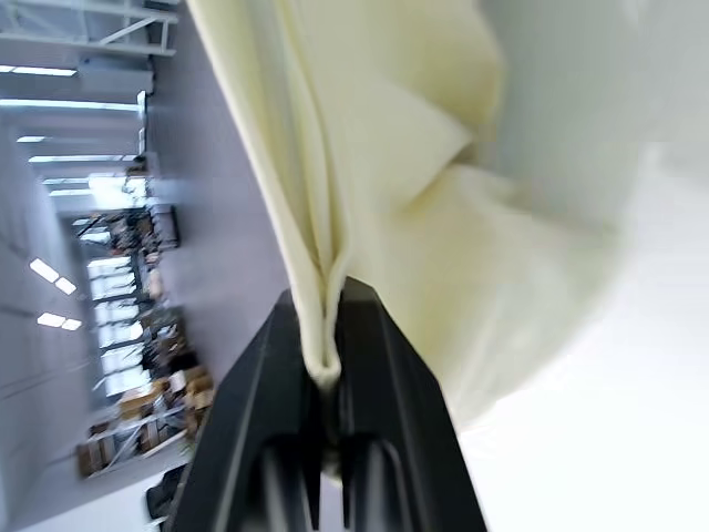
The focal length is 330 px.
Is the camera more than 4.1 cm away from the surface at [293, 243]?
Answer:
yep
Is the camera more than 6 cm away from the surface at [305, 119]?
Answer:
yep
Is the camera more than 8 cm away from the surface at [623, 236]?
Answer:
yep
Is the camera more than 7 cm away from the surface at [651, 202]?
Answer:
yep
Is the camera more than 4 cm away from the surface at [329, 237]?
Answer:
yep
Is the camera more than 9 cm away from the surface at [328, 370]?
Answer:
nope
